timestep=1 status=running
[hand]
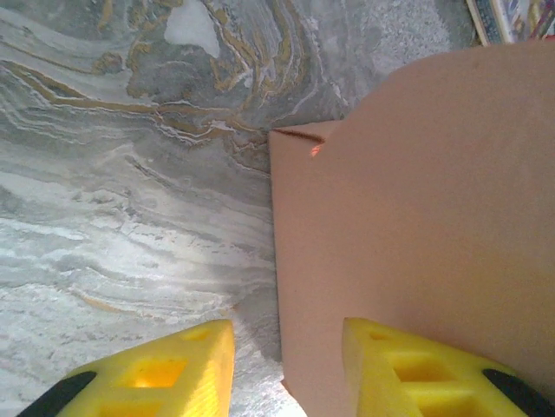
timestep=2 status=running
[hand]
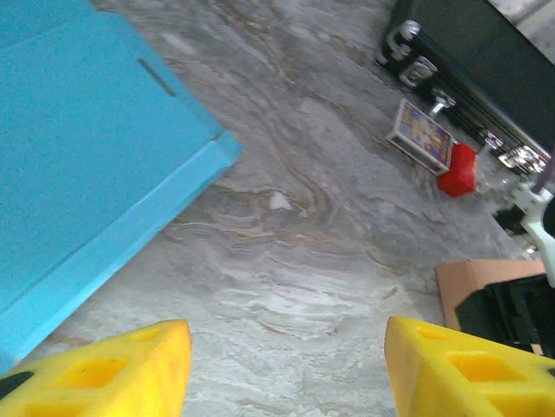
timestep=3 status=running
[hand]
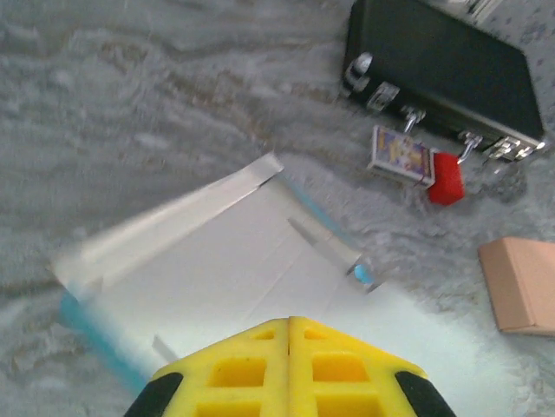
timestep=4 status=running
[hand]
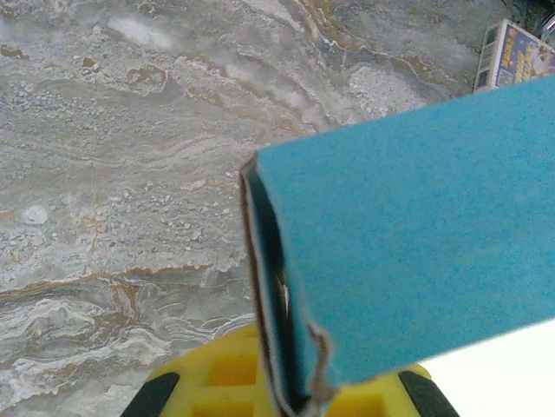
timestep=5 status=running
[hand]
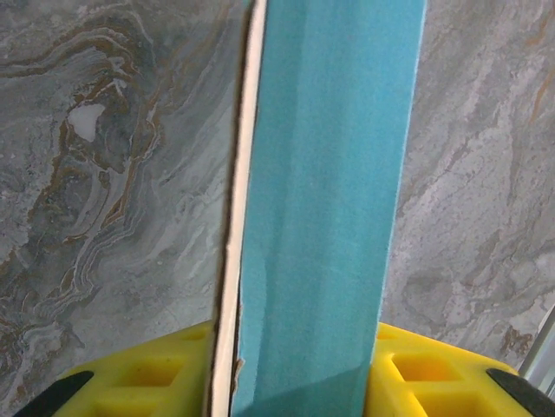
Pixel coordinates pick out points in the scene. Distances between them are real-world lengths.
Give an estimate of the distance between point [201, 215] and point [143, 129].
5.8 cm
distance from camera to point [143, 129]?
18.8 cm
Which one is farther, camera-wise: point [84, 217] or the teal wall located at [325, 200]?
Point [84, 217]
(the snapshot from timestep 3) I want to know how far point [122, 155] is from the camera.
33.3 cm
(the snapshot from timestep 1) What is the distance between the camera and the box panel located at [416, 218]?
7.6 cm
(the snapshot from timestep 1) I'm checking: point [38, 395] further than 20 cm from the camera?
Nope
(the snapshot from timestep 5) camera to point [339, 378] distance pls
6.1 cm
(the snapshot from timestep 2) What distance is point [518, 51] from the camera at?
50.3 cm
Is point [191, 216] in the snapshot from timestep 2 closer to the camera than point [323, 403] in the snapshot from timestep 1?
Nope
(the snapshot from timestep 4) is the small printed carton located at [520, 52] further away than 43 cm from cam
Nope
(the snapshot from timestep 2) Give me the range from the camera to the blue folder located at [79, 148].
23.1 cm
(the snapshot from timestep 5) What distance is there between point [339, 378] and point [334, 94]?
4.9 cm
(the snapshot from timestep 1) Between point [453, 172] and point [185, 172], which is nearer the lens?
Point [453, 172]
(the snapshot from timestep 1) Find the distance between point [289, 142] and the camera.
12.9 cm
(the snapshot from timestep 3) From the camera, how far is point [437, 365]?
34.7 cm
